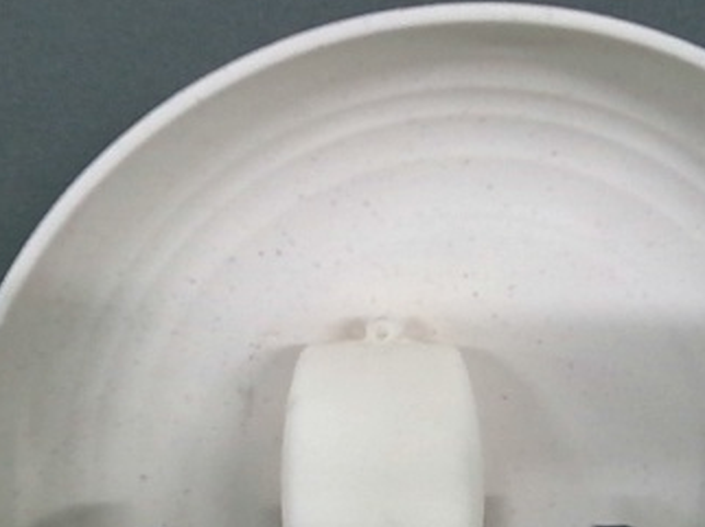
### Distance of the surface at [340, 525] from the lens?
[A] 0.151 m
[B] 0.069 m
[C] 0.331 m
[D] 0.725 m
[A]

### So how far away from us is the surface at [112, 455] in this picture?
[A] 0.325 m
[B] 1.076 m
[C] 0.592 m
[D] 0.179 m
[D]

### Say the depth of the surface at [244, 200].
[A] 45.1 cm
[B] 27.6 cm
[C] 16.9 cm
[C]

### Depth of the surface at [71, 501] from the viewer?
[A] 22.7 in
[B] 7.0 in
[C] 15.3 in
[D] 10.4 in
[B]

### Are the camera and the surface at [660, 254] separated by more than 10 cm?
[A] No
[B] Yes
[B]

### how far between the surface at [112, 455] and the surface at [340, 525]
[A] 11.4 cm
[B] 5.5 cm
[B]

